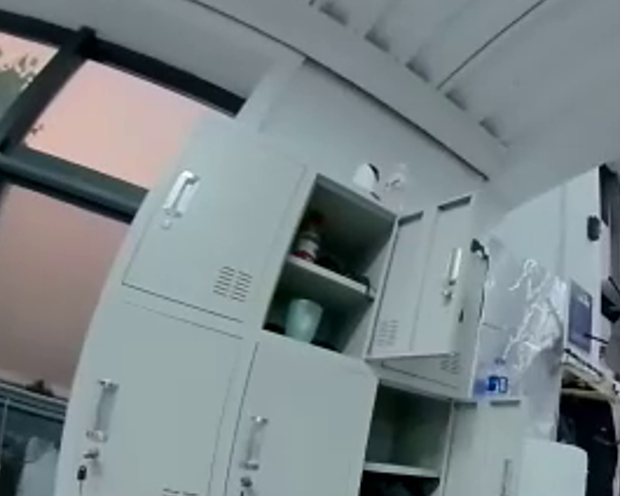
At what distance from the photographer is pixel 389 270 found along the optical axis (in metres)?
0.940

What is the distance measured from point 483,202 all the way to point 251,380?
1592 millimetres

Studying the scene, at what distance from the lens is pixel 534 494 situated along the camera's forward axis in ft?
2.127

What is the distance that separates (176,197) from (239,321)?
0.979ft

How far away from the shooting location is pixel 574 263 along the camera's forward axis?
200.4 cm

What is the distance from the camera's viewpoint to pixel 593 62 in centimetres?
128.3

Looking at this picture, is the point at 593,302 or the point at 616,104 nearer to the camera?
the point at 616,104

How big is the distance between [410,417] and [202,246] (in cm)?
79.7

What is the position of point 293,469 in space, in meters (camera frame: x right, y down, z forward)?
(-0.067, 0.441, 0.676)

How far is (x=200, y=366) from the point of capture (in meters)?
0.722

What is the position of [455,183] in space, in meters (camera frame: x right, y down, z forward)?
(0.708, -0.365, 1.804)

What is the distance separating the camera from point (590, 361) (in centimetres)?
172.9

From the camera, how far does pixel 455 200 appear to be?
2.817ft

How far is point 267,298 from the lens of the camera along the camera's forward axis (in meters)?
0.817

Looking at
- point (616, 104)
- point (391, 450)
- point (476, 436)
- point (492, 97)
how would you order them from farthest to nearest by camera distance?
1. point (492, 97)
2. point (616, 104)
3. point (391, 450)
4. point (476, 436)

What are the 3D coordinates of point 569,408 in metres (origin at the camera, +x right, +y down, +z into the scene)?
(1.249, 0.750, 1.298)

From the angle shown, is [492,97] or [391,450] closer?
[391,450]

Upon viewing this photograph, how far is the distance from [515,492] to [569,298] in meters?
1.823

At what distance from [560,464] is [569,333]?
4.439ft

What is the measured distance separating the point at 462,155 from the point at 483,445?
156.6 cm

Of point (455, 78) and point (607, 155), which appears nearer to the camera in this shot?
point (607, 155)

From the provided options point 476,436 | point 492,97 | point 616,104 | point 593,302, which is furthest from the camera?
point 593,302

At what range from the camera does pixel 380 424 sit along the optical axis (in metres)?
1.139
